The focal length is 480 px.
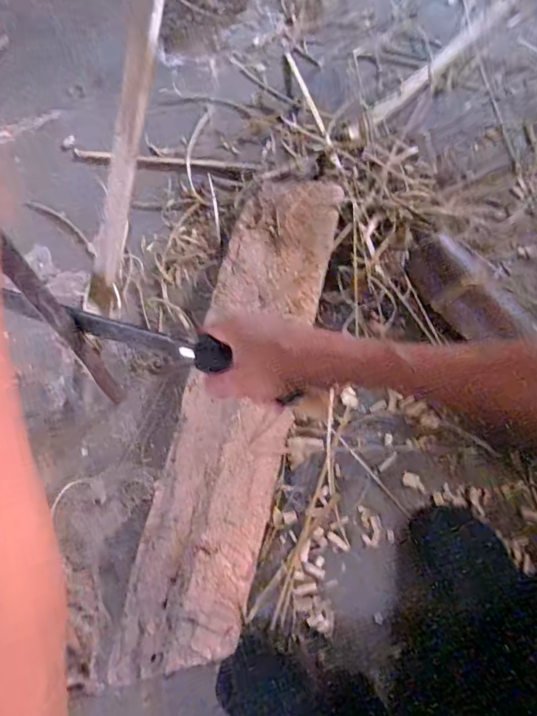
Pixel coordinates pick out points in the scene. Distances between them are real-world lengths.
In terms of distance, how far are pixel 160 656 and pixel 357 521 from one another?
23.8cm

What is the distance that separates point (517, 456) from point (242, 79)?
60.6 centimetres

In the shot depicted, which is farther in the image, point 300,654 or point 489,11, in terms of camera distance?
point 489,11

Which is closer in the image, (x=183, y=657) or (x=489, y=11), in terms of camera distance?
(x=183, y=657)

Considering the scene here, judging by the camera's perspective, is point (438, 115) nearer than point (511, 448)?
No

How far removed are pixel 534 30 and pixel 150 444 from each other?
0.79 m

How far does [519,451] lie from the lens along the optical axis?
55.0 centimetres

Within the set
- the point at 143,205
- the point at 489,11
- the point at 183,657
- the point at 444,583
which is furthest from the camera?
the point at 489,11

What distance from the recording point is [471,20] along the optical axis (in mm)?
688

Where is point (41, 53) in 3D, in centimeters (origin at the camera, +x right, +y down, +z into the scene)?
(-31.9, -43.0, 67.8)

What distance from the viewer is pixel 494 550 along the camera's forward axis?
0.53 metres

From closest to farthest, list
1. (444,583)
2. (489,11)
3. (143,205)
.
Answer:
(444,583)
(143,205)
(489,11)

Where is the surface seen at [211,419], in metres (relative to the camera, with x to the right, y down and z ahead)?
(-0.061, 0.065, 0.518)

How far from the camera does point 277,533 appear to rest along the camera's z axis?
0.54 meters

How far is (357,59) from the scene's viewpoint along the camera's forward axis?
66.4cm

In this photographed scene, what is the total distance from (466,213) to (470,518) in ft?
1.23

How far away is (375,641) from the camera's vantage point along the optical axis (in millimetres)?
514

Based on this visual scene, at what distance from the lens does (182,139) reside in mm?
643

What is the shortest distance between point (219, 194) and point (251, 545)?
0.42 meters

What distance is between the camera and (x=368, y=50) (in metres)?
0.67

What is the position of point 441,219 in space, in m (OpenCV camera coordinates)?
(0.218, -0.174, 0.604)

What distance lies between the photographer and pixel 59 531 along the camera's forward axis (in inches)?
21.11

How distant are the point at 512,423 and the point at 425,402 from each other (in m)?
0.10
